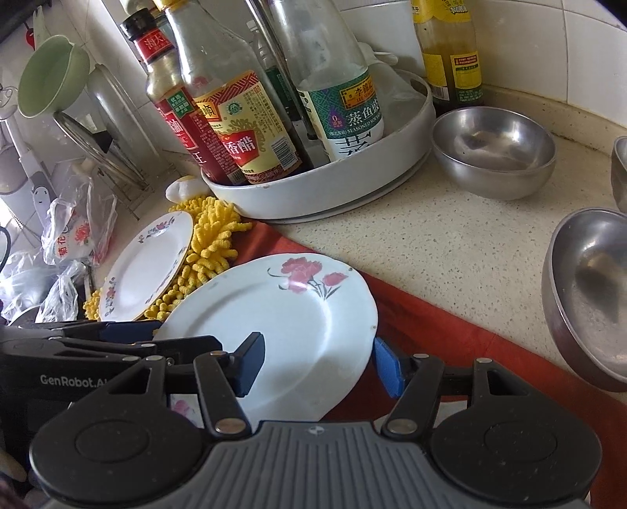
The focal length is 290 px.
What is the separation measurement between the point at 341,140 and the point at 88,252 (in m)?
0.50

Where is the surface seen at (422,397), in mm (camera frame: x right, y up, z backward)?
(28, -33, -67)

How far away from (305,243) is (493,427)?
0.766ft

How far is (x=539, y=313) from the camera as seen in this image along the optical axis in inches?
6.05

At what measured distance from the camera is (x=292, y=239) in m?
0.28

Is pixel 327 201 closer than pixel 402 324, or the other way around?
pixel 402 324

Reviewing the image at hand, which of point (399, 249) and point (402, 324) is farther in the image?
point (399, 249)

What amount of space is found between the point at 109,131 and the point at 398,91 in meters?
0.50

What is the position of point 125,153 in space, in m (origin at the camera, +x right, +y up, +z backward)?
(-0.338, 0.208, -0.408)

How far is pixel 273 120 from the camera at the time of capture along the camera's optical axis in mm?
220

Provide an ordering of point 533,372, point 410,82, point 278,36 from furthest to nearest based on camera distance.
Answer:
point 410,82 → point 278,36 → point 533,372

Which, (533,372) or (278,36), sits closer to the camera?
(533,372)

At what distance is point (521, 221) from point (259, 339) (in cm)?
22.4

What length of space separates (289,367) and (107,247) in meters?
0.48

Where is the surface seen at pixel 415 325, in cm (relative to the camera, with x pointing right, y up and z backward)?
(6.6, -3.7, -18.3)

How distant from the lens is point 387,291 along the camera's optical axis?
207 millimetres

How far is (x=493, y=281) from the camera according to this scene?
0.597 feet

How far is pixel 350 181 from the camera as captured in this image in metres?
0.24

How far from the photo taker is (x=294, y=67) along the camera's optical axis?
0.595ft

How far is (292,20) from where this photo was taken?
0.488ft

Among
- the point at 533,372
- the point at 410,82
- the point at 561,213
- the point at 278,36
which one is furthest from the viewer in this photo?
the point at 410,82

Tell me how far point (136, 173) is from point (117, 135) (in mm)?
83

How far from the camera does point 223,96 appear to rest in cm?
19.0
